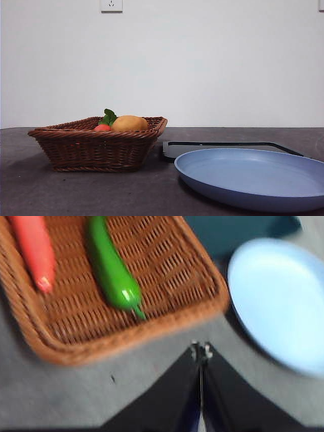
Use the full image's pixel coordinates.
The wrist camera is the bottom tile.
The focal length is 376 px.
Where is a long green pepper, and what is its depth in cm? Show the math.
Location: (110, 262)
Opposite edges: (92, 268), (122, 259)
Size in pixels = √((122 − 92)² + (268 − 259)²) = 31 px
True size ≈ 3.1 cm
Depth = focal length × true size / size in pixels = 376 × 3.1 / 31 = 37.6 cm
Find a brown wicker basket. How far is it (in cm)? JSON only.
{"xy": [179, 257], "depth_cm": 41.2}
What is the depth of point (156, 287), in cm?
41.6
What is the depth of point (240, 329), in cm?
44.7
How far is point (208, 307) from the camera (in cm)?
36.5
